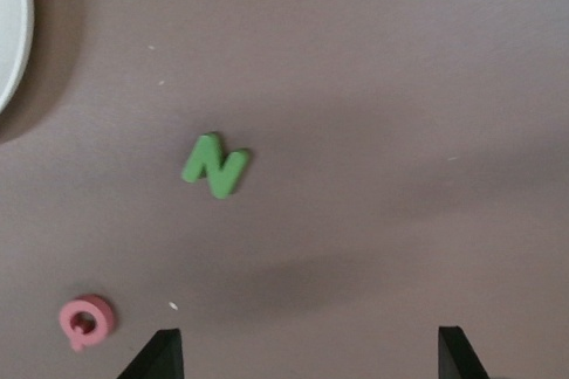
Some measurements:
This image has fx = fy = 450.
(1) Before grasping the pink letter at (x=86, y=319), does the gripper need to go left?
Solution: yes
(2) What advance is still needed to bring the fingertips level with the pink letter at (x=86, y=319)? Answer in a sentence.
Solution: The approach-axis offset between the TCP and the pink letter at (x=86, y=319) is 5.3 in.
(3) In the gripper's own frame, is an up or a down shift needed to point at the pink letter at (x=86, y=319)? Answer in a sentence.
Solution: In the gripper's own frame, the vertical direction toward the pink letter at (x=86, y=319) is down.
